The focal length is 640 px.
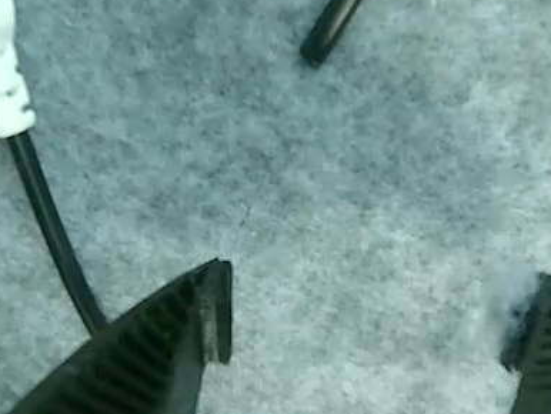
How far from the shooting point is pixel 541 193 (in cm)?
13.0

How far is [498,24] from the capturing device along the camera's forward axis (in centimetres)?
12.2

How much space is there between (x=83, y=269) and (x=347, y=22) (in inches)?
2.84

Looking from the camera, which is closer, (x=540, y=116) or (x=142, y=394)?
(x=142, y=394)

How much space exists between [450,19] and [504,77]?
1.6 centimetres

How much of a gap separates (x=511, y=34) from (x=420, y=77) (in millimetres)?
19

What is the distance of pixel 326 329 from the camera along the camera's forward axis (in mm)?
137

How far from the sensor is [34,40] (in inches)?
4.80

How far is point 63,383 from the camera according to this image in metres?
0.090

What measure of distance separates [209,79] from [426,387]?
0.079m

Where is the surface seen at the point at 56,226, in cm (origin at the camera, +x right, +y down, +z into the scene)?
(-4.3, 0.4, 12.7)

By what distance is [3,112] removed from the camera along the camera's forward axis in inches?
4.49

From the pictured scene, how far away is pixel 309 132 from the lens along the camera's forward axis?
5.00 inches

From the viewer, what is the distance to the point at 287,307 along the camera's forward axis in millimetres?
136

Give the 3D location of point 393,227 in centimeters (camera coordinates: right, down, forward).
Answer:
(2.4, 0.4, 13.2)

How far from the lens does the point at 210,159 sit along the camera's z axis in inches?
5.04

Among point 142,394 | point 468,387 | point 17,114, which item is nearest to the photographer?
point 142,394

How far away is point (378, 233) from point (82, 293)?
61mm

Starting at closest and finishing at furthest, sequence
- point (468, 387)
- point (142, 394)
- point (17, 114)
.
point (142, 394) → point (17, 114) → point (468, 387)

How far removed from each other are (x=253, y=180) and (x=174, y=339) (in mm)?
38

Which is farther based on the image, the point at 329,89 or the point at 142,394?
the point at 329,89

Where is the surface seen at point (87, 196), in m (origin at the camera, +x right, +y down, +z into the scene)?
(-0.038, -0.002, 0.129)
